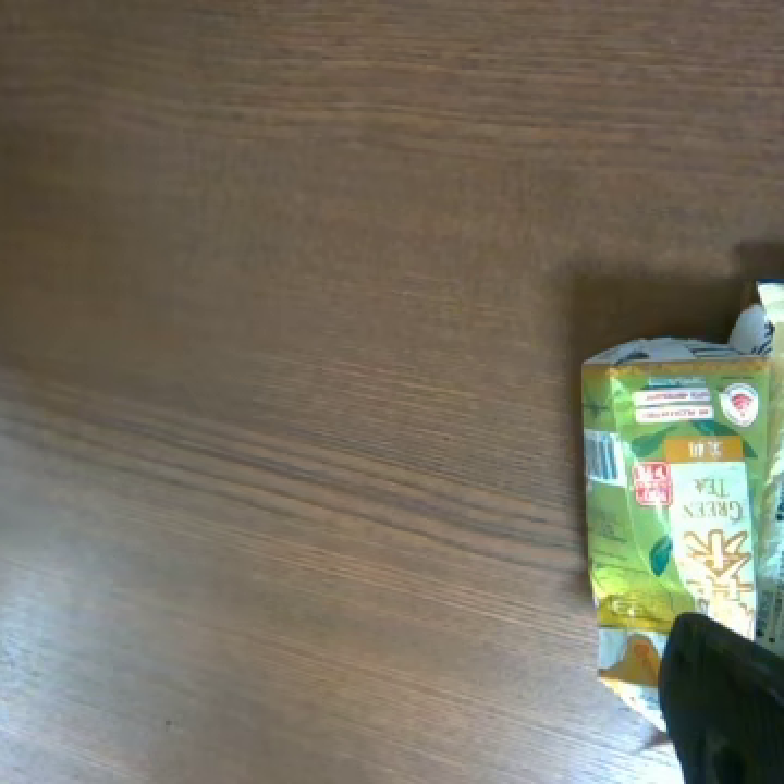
Before grasping the green packet at pixel (674,390), does the gripper need to go left? Yes or no? No.
How much reach is still needed along the approach axis to get level with the green packet at pixel (674,390)? Measure in centimetres. Leave out the unit. 14.7
